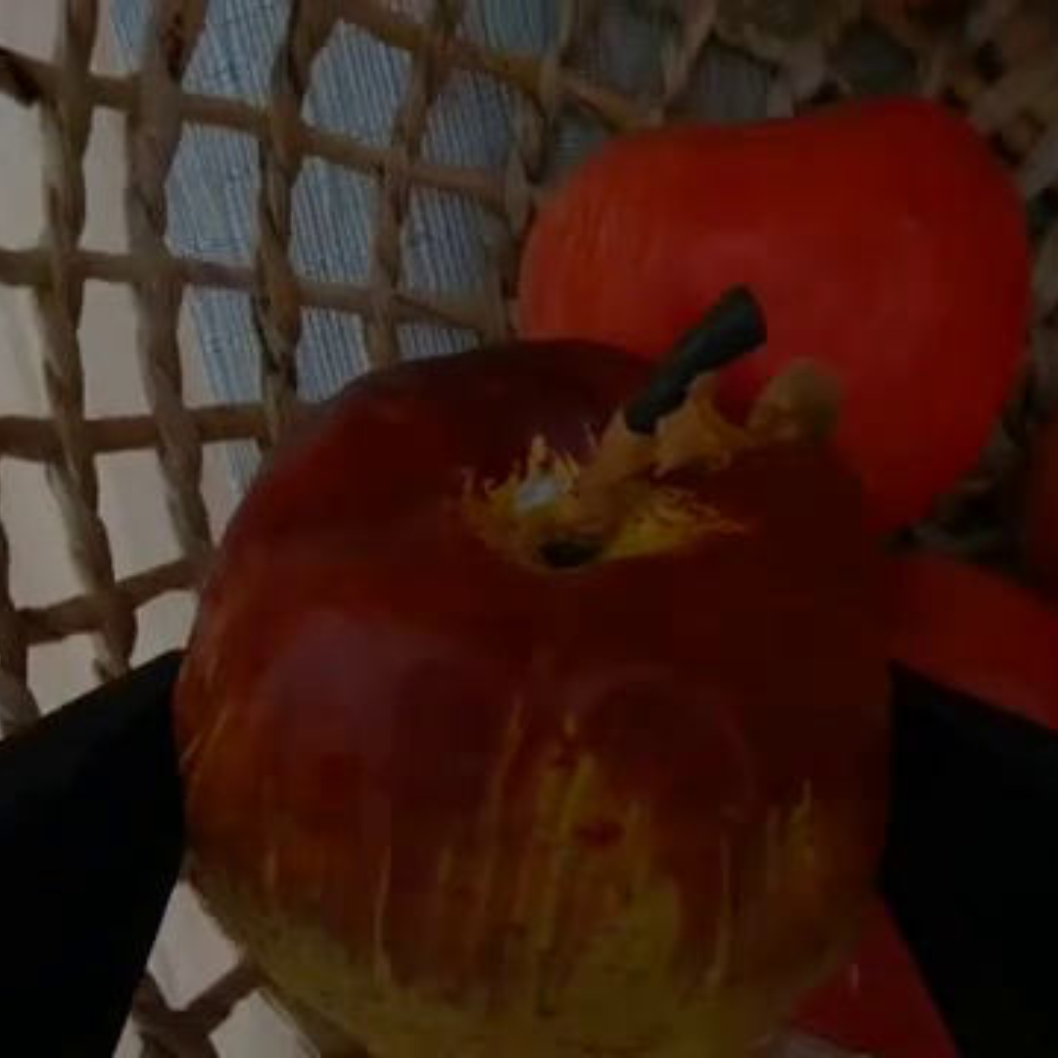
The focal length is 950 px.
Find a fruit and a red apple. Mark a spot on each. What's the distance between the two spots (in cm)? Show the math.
Fruit: at (839, 207), depth ≈ 12.8 cm
Red apple: at (539, 747), depth ≈ 8.1 cm
Gap across the image ≈ 7.7 cm
Depth gap = 12.8 - 8.1 = 4.7 cm
Straight-line distance = √(gap across the image² + depth gap²) = √(7.7² + 4.7²) = 9.0 cm
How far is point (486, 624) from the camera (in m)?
0.085
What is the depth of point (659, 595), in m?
0.088
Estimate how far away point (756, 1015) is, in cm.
8.7
